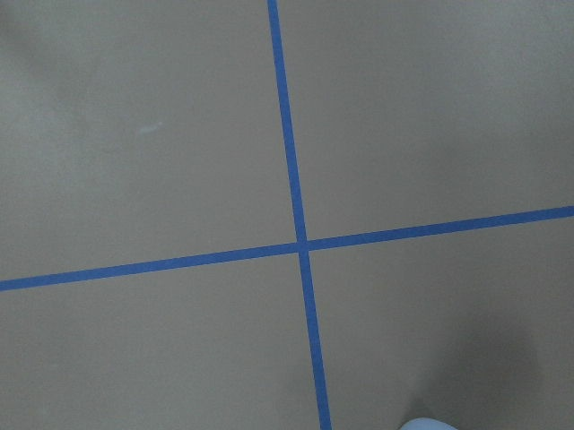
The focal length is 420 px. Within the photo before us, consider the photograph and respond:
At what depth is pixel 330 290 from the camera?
1.294 ft

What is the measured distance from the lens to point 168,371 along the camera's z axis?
39.2 cm

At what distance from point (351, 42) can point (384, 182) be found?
0.150 metres

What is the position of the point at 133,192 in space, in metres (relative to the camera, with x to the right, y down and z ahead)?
(-0.155, -0.025, 0.419)

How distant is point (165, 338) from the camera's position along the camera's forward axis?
15.61 inches

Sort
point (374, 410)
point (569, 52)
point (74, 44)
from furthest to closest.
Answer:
point (74, 44) > point (569, 52) > point (374, 410)

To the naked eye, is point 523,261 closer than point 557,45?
Yes

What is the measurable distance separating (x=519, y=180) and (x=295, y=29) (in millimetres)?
270

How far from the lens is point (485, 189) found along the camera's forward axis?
0.400m

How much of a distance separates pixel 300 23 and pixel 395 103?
130 mm

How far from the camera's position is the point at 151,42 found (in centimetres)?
44.1

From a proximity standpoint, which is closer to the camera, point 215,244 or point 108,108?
point 215,244

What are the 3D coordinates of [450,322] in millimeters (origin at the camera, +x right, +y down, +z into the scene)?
(150, 97, 384)

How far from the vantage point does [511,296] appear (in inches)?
15.13

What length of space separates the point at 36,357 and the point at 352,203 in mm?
339

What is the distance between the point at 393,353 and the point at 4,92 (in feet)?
1.570

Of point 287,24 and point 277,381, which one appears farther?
point 287,24

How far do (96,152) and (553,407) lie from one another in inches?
19.52

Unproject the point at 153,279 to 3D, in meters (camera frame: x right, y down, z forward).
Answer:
(-0.130, 0.061, 0.405)

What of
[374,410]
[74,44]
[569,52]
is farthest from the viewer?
[74,44]

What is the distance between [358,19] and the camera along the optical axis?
1.417 ft

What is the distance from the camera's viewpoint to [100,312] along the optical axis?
40.3 cm

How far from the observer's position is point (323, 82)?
1.392 ft
